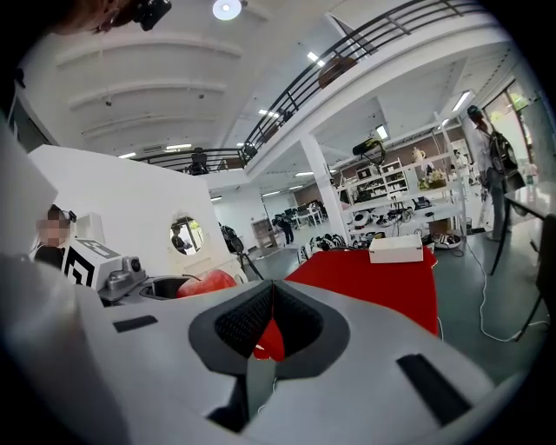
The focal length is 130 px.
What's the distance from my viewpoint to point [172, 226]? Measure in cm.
157.3 centimetres
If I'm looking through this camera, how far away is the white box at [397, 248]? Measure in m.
0.444 metres
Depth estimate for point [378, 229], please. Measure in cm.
183.5 centimetres
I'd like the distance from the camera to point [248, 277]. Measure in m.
2.774 metres
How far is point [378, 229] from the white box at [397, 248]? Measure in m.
1.801 metres
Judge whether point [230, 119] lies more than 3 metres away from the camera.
yes
